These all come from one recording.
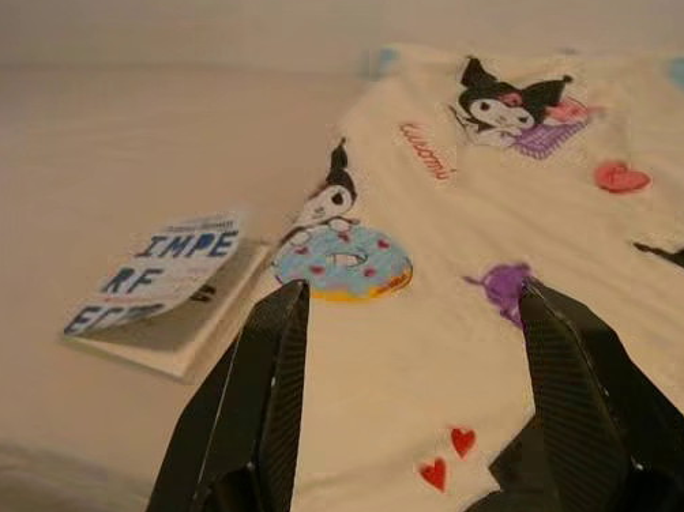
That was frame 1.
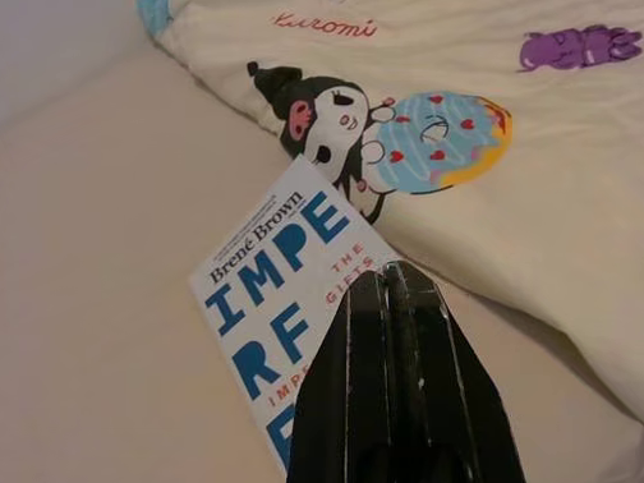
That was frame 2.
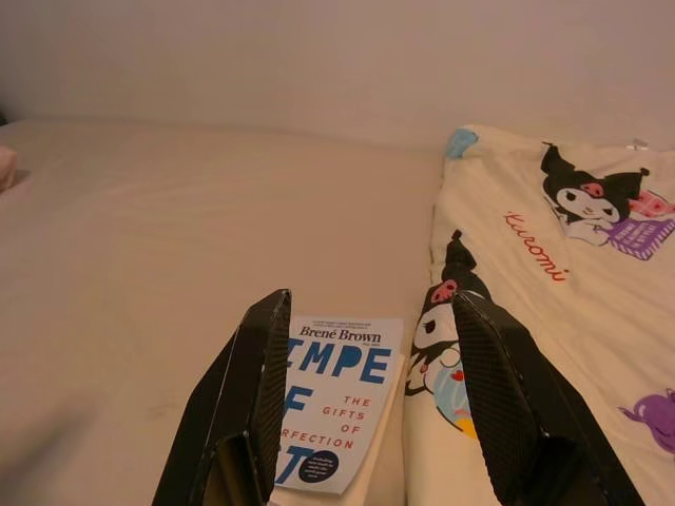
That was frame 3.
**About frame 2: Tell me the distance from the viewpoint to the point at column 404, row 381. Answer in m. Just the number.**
0.073

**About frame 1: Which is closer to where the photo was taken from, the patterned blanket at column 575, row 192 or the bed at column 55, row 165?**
patterned blanket

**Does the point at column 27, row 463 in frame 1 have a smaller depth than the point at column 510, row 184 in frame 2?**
No

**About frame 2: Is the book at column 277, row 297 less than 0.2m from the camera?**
No

